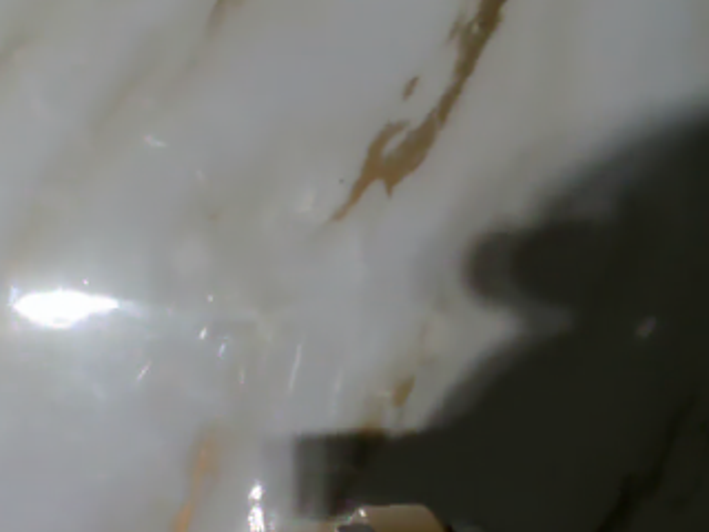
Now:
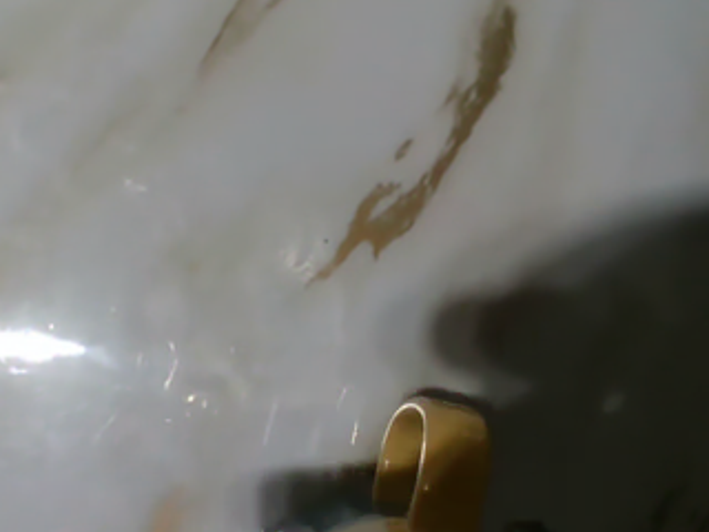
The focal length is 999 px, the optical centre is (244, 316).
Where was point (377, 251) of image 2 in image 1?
[390, 188]
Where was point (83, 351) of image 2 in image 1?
[115, 306]
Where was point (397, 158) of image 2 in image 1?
[405, 96]
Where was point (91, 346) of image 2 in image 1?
[124, 301]
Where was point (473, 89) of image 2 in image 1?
[474, 22]
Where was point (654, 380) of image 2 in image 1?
[667, 295]
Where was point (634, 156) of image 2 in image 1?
[638, 77]
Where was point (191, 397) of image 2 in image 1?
[223, 345]
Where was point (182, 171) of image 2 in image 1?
[198, 125]
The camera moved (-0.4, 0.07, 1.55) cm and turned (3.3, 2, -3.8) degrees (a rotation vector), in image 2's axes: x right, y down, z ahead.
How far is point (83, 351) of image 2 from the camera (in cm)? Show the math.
Same point in image 1: (115, 306)
Lens distortion: small
Corrected for the turn = (115, 306) rotated by (-3.3, -2, 3.8) degrees = (78, 354)
Parallax in x = 78 − 83 = -5 px, too small to triangulate
Depth ≈ 32.4 cm
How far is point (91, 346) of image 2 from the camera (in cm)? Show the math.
Same point in image 1: (124, 301)
Lens distortion: small
Corrected for the turn = (124, 301) rotated by (-3.3, -2, 3.8) degrees = (88, 349)
Parallax in x = 88 − 91 = -3 px, too small to triangulate
Depth ≈ 32.5 cm
